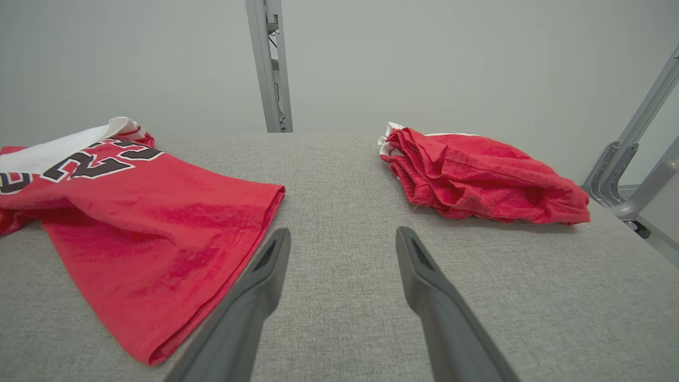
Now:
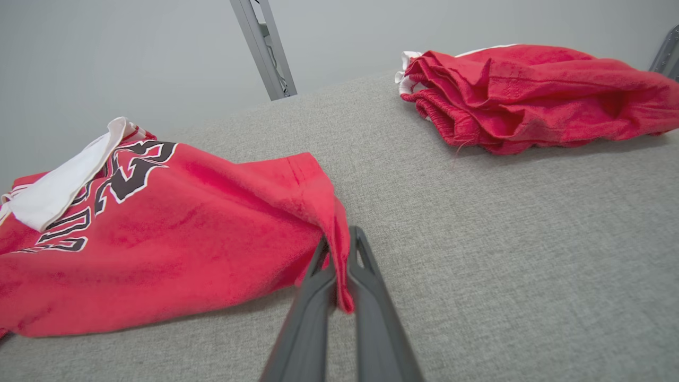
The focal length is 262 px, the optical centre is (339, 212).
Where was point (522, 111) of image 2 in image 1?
[463, 188]
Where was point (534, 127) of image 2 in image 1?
[471, 202]
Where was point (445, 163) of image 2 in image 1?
[405, 216]
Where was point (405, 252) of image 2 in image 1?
[360, 279]
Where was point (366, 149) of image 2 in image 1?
[344, 192]
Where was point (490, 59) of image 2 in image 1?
[447, 146]
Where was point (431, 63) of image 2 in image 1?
[406, 137]
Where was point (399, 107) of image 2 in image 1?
[378, 164]
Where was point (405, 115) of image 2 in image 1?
[381, 171]
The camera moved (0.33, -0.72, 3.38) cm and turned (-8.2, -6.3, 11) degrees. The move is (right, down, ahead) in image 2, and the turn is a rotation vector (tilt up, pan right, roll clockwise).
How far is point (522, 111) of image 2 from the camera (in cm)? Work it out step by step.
Same point in image 1: (463, 188)
Lens distortion: small
Without the rotation = (463, 188) rotated by (8.2, 6.3, -11) degrees = (493, 118)
Disparity in x = 493 - 522 = -29 px
Pixels from centre = 493 - 339 = 154 px
Depth = (focal length * move right - pixels from centre * move ahead) / disparity = (262 * 0.33 - 154 * 3.38) / (-29) = (86.46 - 520.52) / (-29) = -434.06 / (-29) = 15.0 cm
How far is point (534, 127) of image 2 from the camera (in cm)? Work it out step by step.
Same point in image 1: (471, 202)
Lens distortion: small
Without the rotation = (471, 202) rotated by (8.2, 6.3, -11) degrees = (504, 132)
Disparity in x = 504 - 534 = -30 px
Pixels from centre = 504 - 339 = 165 px
Depth = (focal length * move right - pixels from centre * move ahead) / disparity = (262 * 0.33 - 165 * 3.38) / (-30) = (86.46 - 557.7) / (-30) = -471.24 / (-30) = 15.7 cm
